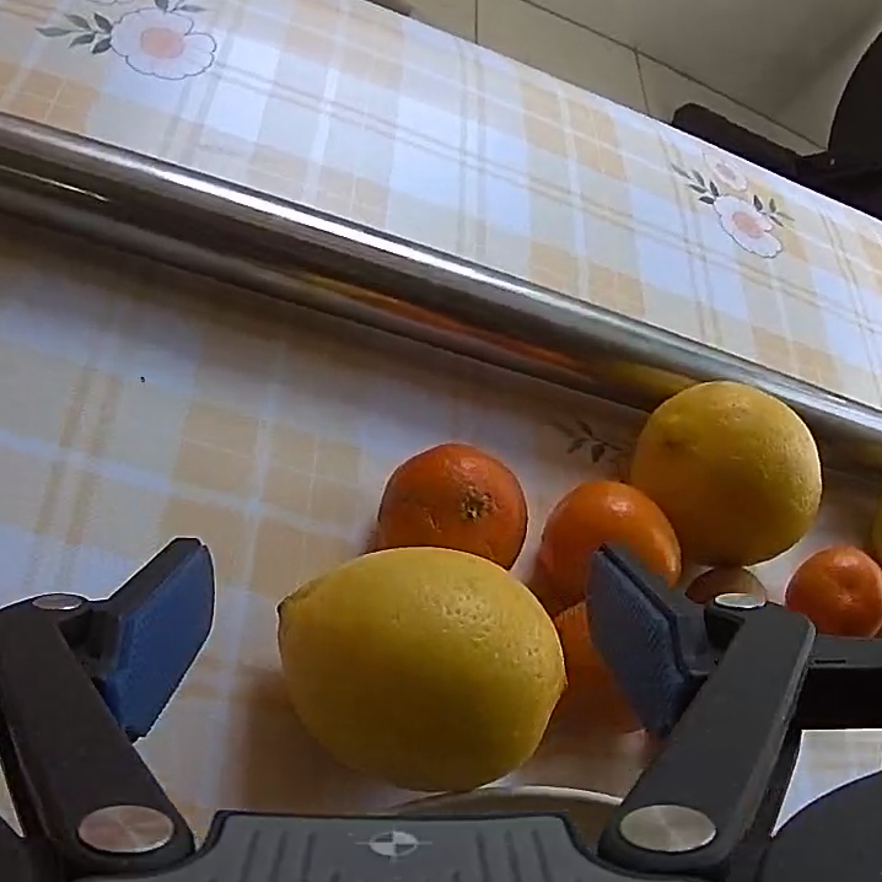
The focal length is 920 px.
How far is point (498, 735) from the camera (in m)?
0.175
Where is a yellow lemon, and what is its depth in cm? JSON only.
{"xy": [423, 661], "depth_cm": 17.2}
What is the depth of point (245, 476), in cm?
23.5
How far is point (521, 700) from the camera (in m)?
0.177
